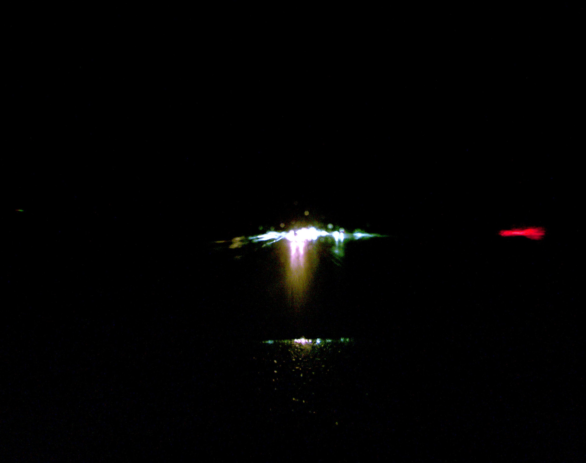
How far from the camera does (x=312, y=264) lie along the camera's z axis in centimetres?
1042

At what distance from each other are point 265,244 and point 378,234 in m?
20.1

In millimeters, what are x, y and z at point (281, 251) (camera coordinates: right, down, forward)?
(-1095, 1530, 17409)

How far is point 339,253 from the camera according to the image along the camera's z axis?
48.4 ft

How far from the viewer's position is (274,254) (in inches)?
618

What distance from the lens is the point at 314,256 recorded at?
13.9 metres

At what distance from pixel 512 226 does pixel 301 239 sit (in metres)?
28.0

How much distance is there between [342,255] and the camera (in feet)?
43.5

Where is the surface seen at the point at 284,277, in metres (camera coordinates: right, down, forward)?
(-0.35, 1.62, 7.70)

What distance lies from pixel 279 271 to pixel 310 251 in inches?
327

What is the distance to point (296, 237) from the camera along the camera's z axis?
33986mm

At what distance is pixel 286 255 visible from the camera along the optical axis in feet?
48.0

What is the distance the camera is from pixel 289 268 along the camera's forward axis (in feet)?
30.6

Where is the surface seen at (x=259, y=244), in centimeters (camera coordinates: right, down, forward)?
(-432, 129, 2548)

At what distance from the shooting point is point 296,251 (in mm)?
17359
